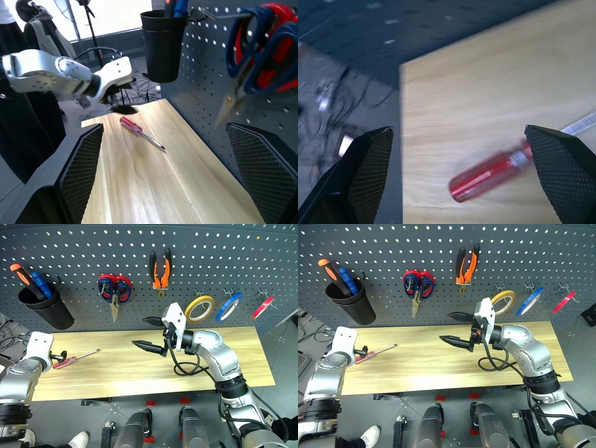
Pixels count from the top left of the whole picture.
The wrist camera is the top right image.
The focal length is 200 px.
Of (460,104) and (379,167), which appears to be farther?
(460,104)

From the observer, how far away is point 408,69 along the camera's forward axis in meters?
0.286

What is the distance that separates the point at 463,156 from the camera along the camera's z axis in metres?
0.209

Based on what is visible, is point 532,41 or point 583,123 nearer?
point 583,123

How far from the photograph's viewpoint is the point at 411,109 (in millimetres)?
264

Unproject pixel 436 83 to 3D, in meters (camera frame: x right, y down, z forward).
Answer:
(-0.013, -0.036, 0.252)

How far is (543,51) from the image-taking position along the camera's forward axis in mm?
192

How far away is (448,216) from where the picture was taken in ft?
0.658

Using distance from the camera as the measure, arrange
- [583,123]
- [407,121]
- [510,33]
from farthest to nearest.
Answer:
1. [407,121]
2. [510,33]
3. [583,123]

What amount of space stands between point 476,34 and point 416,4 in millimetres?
79

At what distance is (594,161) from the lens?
0.216 feet

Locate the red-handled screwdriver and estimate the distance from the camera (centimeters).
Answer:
(494, 174), 17.1 centimeters

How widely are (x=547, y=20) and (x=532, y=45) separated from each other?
2.9 cm

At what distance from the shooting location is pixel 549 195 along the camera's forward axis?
0.082 m

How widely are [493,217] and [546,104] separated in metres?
0.114

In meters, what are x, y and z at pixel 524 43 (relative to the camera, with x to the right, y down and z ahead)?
(0.081, -0.072, 0.203)

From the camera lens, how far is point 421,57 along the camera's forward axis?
0.277 m

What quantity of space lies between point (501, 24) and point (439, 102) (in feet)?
0.372
